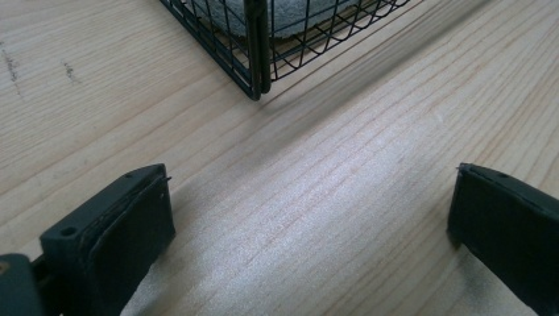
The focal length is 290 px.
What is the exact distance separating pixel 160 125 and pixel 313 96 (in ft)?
0.218

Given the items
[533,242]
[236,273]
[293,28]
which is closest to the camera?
[533,242]

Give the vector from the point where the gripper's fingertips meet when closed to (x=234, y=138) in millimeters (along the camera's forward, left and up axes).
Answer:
(3, 28, 15)

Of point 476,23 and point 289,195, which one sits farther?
point 476,23

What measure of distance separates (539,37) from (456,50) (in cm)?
4.3

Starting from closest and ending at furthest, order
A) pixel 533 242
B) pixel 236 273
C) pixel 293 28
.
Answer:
pixel 533 242
pixel 236 273
pixel 293 28

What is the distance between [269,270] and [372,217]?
0.131ft

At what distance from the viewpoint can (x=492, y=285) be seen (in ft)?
0.297

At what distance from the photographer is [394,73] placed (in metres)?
0.131

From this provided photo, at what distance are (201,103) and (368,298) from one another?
3.88 inches

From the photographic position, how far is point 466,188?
8.0cm

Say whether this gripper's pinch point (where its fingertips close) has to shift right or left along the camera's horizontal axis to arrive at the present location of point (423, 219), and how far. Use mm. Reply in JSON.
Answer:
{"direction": "right", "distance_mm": 41}

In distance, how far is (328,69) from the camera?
0.133 m

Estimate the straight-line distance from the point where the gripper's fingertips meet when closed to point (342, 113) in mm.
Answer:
32

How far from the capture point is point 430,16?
14.8cm

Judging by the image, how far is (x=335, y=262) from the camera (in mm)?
94

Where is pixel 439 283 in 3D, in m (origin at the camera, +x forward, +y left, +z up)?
(0.091, -0.051, -0.040)

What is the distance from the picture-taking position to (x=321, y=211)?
0.102 m

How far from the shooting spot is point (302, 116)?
12.1 cm

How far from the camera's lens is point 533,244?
2.48 inches

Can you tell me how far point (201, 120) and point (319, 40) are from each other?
68mm

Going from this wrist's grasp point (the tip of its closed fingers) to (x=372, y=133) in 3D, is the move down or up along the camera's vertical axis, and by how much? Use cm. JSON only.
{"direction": "up", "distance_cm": 1.7}

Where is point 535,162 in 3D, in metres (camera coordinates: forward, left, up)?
(0.109, -0.099, -0.002)

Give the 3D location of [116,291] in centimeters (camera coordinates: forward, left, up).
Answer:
(6.2, 3.5, -2.9)

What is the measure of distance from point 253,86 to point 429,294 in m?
0.093

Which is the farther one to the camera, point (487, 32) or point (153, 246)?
point (487, 32)

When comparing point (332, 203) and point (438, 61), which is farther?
point (438, 61)
